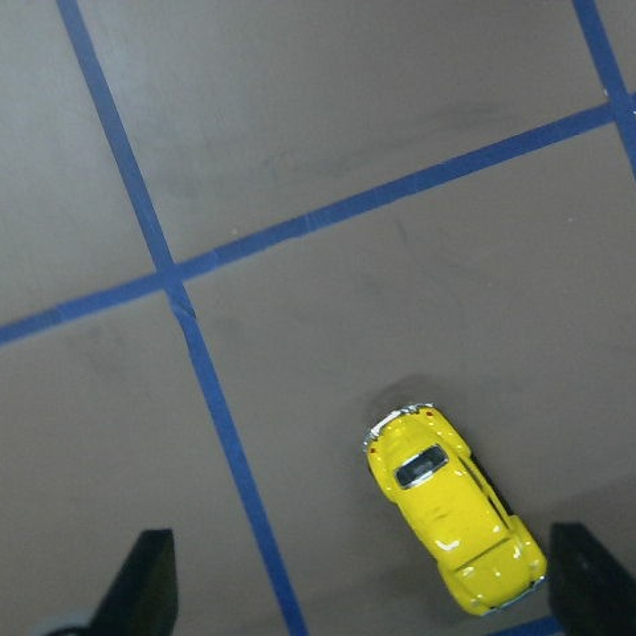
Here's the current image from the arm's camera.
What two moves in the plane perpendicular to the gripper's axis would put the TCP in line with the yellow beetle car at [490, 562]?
You'd move 7.0 centimeters to the right and 6.7 centimeters down.

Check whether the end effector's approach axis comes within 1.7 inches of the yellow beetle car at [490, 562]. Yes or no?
No

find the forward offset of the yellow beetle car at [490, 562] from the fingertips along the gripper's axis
Roughly 11.9 centimeters ahead of the tips.

